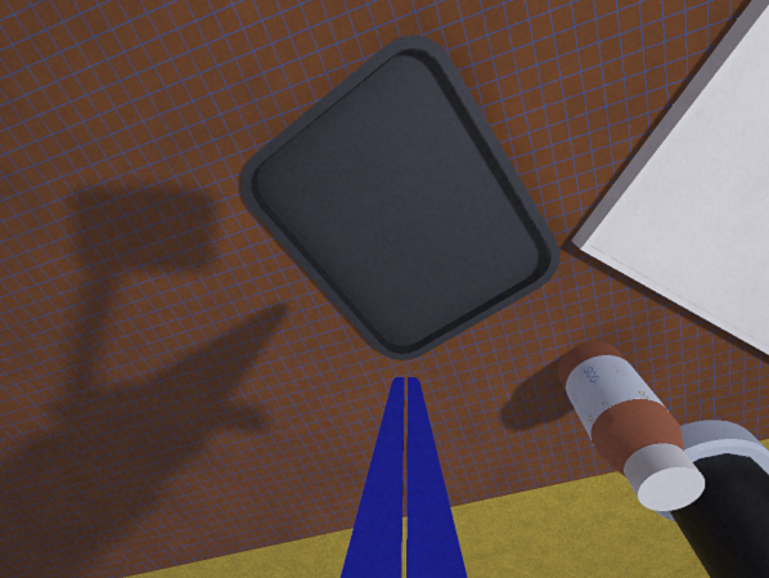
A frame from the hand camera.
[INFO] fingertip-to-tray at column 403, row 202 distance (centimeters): 12.7
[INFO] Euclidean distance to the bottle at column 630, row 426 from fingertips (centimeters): 15.1
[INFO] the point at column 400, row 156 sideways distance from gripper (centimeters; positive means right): -0.4
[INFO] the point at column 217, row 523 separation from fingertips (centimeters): 33.6
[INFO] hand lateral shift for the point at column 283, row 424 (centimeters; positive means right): -9.3
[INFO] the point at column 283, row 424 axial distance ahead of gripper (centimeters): 10.2
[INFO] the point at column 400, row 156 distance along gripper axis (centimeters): 13.1
